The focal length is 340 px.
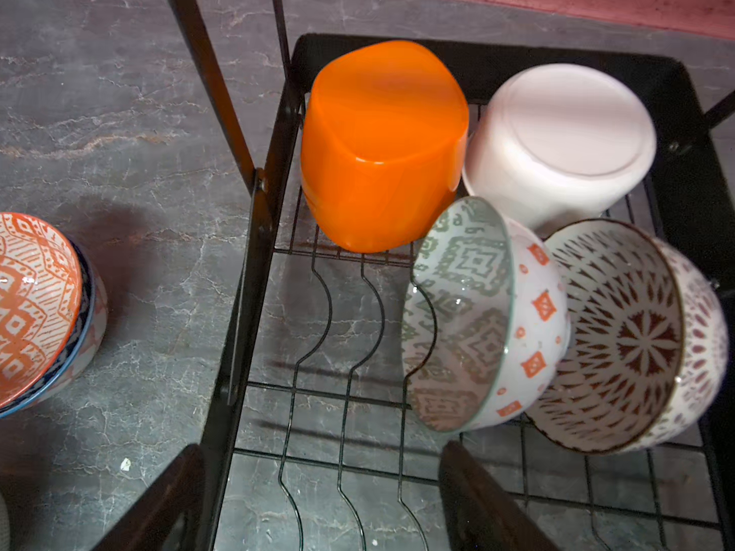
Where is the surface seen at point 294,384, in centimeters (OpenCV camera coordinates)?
(-5.3, 7.2, 23.6)

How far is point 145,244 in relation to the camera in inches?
10.30

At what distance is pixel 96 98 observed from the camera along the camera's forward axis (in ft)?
1.008

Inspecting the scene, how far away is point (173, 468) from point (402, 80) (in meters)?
0.209

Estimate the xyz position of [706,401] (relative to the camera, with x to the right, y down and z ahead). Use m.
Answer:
(0.133, 0.047, 0.159)

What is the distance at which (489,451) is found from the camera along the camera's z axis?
0.239 m

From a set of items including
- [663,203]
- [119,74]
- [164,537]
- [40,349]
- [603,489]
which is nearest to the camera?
[164,537]

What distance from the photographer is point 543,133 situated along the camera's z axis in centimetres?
23.1

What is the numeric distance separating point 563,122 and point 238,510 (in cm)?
30.9

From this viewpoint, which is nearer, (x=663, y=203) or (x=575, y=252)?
(x=575, y=252)

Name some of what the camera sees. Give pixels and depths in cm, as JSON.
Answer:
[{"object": "grey-patterned bowl", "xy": [463, 312], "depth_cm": 24.4}, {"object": "white bowl", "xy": [558, 138], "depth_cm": 23.0}, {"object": "curved dividers", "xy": [383, 320], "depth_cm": 26.1}, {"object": "dark-patterned bowl", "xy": [616, 337], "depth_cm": 22.9}, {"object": "orange bowl", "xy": [379, 143], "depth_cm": 19.1}]

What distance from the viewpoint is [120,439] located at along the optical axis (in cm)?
21.4

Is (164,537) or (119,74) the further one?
(119,74)

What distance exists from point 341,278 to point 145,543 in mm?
213

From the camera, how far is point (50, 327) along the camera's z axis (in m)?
0.209

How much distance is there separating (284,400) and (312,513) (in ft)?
0.216

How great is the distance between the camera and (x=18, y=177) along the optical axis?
271mm

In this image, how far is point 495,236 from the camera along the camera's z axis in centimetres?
20.9
